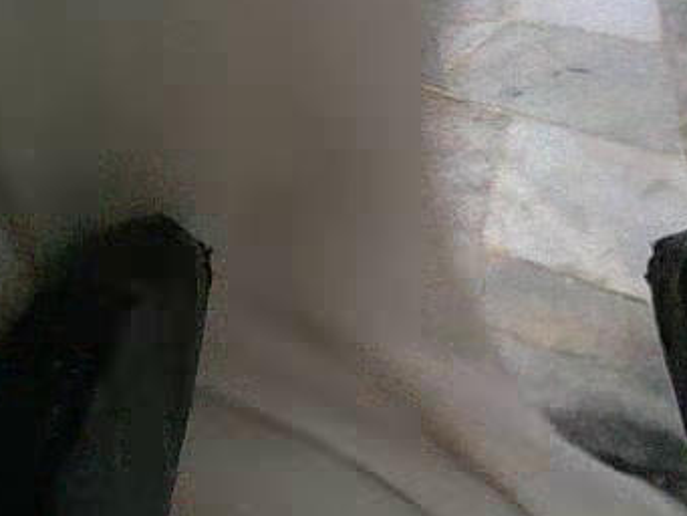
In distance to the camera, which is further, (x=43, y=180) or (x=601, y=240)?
(x=601, y=240)

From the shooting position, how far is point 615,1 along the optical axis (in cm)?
83.5

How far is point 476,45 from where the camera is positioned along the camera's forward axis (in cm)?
85.8

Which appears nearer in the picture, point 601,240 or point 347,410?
point 347,410

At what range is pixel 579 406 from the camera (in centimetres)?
67.9

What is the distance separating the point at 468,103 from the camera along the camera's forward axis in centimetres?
82.9

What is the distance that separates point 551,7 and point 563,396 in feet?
1.39

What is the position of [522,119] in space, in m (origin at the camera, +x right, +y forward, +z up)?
(0.181, 0.804, 0.139)

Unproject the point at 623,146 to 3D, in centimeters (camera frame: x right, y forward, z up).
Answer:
(27.1, 76.3, 10.8)

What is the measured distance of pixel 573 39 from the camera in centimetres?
82.8

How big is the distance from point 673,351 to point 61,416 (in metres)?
0.08

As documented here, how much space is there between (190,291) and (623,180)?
0.72 metres

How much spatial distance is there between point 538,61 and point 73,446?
2.713ft

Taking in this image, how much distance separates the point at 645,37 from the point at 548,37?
99 millimetres

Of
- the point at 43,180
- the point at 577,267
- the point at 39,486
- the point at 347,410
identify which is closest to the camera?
the point at 39,486

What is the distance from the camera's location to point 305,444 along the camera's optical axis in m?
0.13

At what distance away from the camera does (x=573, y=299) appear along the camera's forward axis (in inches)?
28.21

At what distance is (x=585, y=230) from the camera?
739mm

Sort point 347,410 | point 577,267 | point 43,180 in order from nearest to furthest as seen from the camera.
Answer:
1. point 43,180
2. point 347,410
3. point 577,267

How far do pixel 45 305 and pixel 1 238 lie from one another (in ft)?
0.04

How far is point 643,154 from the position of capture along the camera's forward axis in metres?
0.75

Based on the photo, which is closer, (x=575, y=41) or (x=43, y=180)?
(x=43, y=180)

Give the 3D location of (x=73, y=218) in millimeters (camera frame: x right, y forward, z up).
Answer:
(-28, 89, 4)
